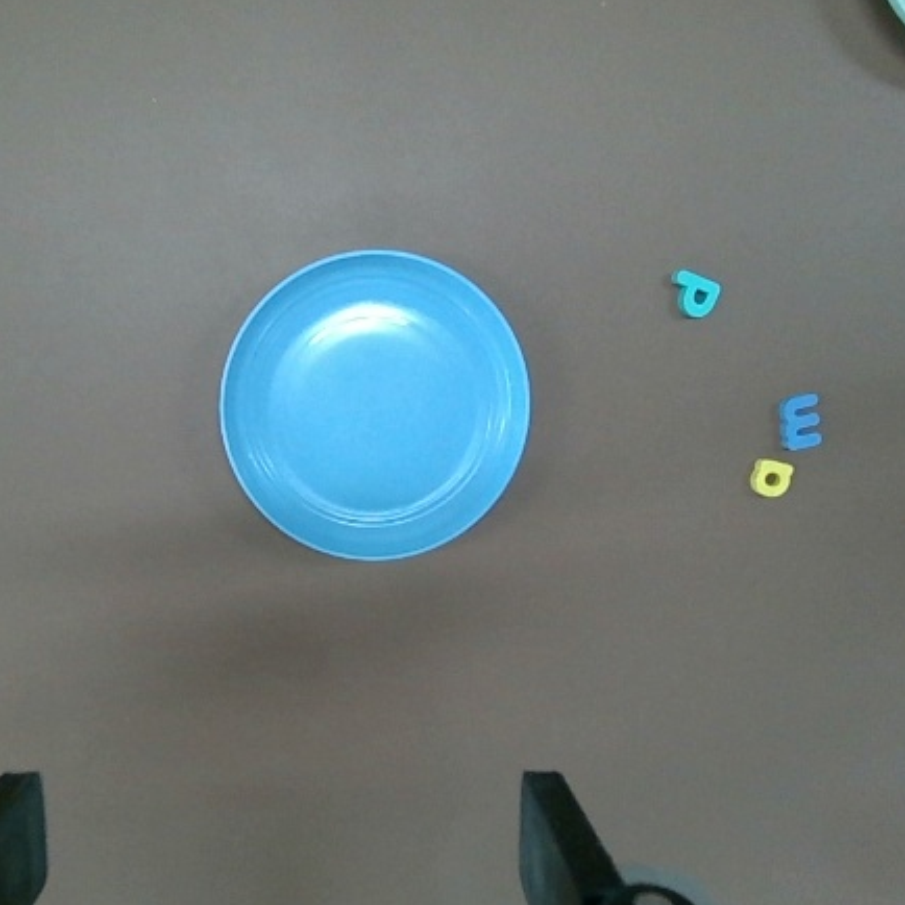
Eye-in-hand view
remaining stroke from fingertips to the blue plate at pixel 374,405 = 37.7 cm
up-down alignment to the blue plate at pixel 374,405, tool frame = up by 8.1 cm
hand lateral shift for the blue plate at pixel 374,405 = right by 3.5 cm
